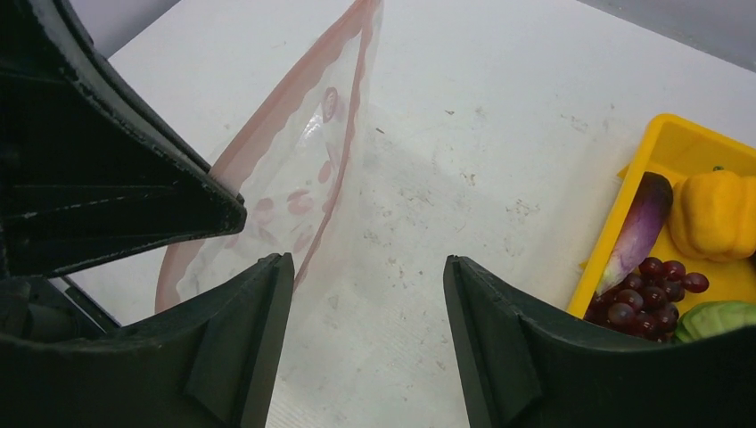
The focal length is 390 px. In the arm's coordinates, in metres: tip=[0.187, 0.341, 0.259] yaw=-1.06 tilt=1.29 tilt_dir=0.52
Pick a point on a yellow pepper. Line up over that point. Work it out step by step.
Yellow pepper: at (712, 218)
Where the gripper would land: (381, 337)
Gap right in the image ≈ 0.314 m
Gap up in the image ≈ 0.099 m
Image right, in the arm's axes = (cos(yaw), sin(yaw)) = (cos(-1.06), sin(-1.06)) = (0.489, -0.872)
Image up, in the arm's axes = (-sin(yaw), cos(yaw)) = (0.872, 0.489)
Move = gap right · image right + gap up · image up = 0.314 · (0.489, -0.872) + 0.099 · (0.872, 0.489) = (0.240, -0.225) m
Target = tip + move = (0.187, 0.341) + (0.240, -0.225) = (0.427, 0.116) m
Distance to move = √(0.240² + (-0.225)²) = 0.329 m
Already lined up (within 0.02 m)? 0.329 ≥ 0.02, so no
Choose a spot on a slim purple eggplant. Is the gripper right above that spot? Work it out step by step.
Slim purple eggplant: at (644, 220)
Where the gripper would land: (381, 337)
Gap right in the image ≈ 0.254 m
Gap up in the image ≈ 0.099 m
Image right, in the arm's axes = (cos(yaw), sin(yaw)) = (cos(-1.06), sin(-1.06)) = (0.489, -0.872)
Image up, in the arm's axes = (-sin(yaw), cos(yaw)) = (0.872, 0.489)
Move = gap right · image right + gap up · image up = 0.254 · (0.489, -0.872) + 0.099 · (0.872, 0.489) = (0.211, -0.173) m
Target = tip + move = (0.187, 0.341) + (0.211, -0.173) = (0.398, 0.168) m
Distance to move = √(0.211² + (-0.173)²) = 0.273 m
Lined up (within 0.02 m)? 0.273 ≥ 0.02, so no
